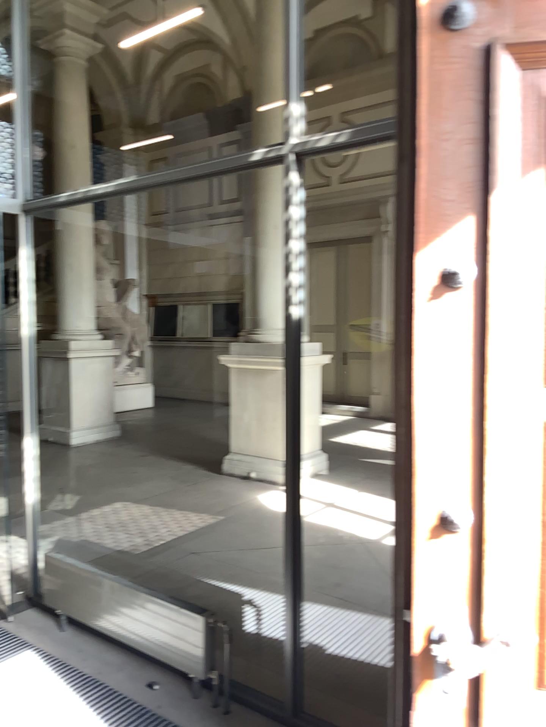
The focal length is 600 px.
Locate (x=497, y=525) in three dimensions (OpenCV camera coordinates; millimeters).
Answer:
(477, 360, 1277)

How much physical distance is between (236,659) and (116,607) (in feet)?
2.11

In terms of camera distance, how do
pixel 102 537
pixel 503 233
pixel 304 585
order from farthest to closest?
pixel 102 537
pixel 304 585
pixel 503 233

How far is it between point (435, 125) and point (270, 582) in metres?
3.21

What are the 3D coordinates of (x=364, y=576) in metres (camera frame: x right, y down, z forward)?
(0.60, 1.44, 3.93)

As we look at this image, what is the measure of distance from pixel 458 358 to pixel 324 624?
2453mm

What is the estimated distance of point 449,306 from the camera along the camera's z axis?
127 cm

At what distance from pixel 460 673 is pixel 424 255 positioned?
33.9 inches

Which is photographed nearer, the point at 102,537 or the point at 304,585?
the point at 304,585

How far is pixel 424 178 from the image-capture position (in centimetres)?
127

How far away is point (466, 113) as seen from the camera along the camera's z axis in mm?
1241

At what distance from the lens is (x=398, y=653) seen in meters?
1.35

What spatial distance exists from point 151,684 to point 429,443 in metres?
2.12

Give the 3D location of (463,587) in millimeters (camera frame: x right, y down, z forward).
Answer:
(409, 497, 1290)

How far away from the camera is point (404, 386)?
132 cm

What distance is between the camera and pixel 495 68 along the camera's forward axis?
122cm

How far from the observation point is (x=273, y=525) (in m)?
4.82

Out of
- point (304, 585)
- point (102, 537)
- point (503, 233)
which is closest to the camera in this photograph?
point (503, 233)

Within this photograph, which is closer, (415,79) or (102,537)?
(415,79)

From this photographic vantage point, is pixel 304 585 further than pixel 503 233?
Yes

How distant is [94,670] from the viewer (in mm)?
2836

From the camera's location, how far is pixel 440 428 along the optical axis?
1.29 m

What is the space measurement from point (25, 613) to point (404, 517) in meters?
2.90
